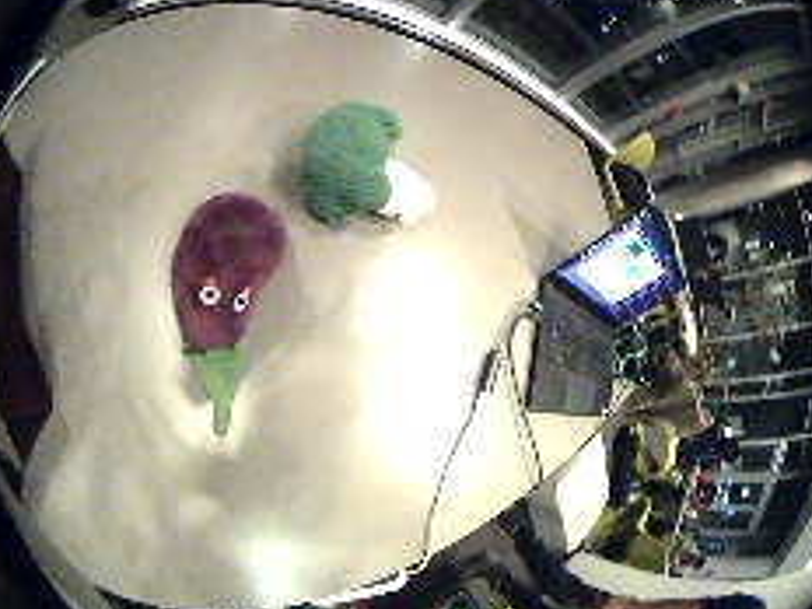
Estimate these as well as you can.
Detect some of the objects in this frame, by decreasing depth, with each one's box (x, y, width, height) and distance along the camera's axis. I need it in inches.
- yellow chair: [602, 130, 52, 90], 58.2 in
- black laptop: [525, 206, 157, 210], 17.7 in
- green broccoli plush toy: [301, 102, 101, 122], 8.6 in
- purple eggplant plush toy: [172, 192, 115, 242], 6.3 in

